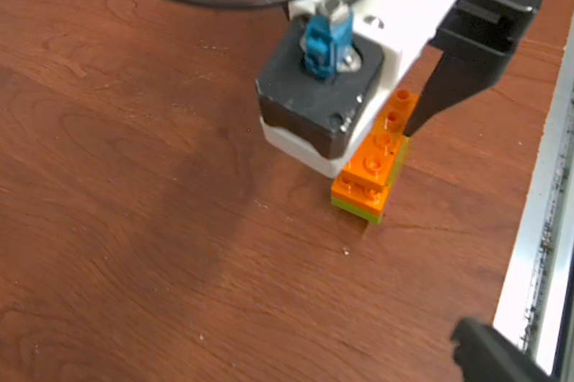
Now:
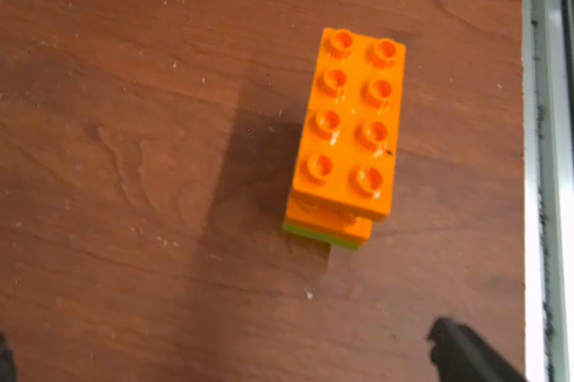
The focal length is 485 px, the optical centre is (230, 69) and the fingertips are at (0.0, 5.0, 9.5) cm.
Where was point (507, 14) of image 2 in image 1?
[540, 92]
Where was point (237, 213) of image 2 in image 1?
[307, 196]
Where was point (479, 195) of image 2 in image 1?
[483, 214]
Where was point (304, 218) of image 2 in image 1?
[342, 193]
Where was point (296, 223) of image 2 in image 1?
[337, 196]
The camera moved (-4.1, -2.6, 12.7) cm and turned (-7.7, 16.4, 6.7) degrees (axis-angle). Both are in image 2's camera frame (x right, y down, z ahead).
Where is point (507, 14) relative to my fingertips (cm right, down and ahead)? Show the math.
Same point in image 1: (540, 92)
Lens distortion: small
Without the rotation = (540, 92) rotated by (7.7, -16.4, -6.7) degrees = (369, 3)
Shift in x = 369 - 507 = -138 px
Pixels from centre = 369 - 230 = 139 px
Depth = (focal length * move right - pixels from centre * move ahead) / shift = (485 * (-4.1) - 139 * 12.7) / (-138) = (-1988.5 - 1765.3) / (-138) = -3753.8 / (-138) = 27.2 cm
Right of the camera ≈ 15.5 cm
Down from the camera ≈ -2.9 cm
From the fingertips = (right, down, depth) - fingertips = (15.5, -2.9, 27.2) - (0.0, 5.0, 9.5) = (15.5, -7.9, 17.7) cm
Would the fingertips close on that exact spot? no
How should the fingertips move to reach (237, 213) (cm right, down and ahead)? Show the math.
Same point in image 1: (307, 196)
Lens distortion: small
Without the rotation = (307, 196) rotated by (7.7, -16.4, -6.7) degrees = (177, 126)
Shift in y = 126 - 213 = -87 px
Pixels from centre = 126 - 69 = 57 px
Depth = (focal length * move down - pixels from centre * move ahead) / shift = (485 * (-2.6) - 57 * 12.7) / (-87) = (-1261 - 723.9) / (-87) = -1984.9 / (-87) = 22.8 cm
Right of the camera ≈ 0.3 cm
Down from the camera ≈ 6.3 cm
From the fingertips = (right, down, depth) - fingertips = (0.3, 6.3, 22.8) - (0.0, 5.0, 9.5) = (0.3, 1.3, 13.3) cm
Would the fingertips close on that exact spot? no
